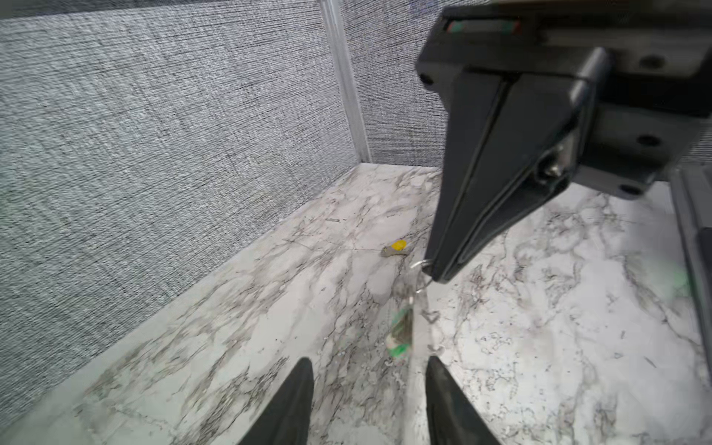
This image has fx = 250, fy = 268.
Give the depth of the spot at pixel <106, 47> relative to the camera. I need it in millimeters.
approx. 402 mm
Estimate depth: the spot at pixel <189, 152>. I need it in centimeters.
approx. 51.7 cm
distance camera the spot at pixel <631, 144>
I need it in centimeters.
approx. 9.6 cm
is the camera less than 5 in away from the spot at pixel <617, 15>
yep
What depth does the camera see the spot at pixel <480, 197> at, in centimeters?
approx. 9.6 cm
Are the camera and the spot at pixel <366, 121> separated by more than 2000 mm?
nope
